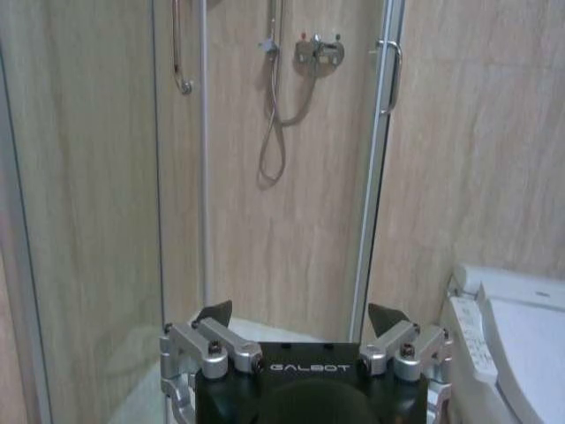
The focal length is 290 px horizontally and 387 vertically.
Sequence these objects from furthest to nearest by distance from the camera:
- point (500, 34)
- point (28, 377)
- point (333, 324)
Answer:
1. point (333, 324)
2. point (500, 34)
3. point (28, 377)

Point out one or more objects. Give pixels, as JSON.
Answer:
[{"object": "glass shower door", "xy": [97, 203]}]

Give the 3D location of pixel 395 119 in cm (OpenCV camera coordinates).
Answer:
(46.8, -30.7, 125.7)

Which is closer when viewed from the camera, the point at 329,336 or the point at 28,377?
the point at 28,377

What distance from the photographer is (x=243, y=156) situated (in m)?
1.44

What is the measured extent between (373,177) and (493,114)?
0.68 meters

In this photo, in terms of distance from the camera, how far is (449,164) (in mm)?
1266

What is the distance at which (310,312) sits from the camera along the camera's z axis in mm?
1500

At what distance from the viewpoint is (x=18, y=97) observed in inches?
25.14

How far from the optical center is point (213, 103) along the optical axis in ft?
4.46

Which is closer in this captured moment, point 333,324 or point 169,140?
point 169,140

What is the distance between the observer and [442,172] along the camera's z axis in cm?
127.7

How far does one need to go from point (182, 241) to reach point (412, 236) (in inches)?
44.07

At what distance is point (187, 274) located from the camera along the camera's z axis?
1.53 m

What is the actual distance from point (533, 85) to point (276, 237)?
1185 mm

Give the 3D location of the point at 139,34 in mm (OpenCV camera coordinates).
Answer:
(-370, -333, 716)

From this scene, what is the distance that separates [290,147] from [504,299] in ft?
3.16

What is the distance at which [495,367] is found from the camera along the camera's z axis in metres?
0.90
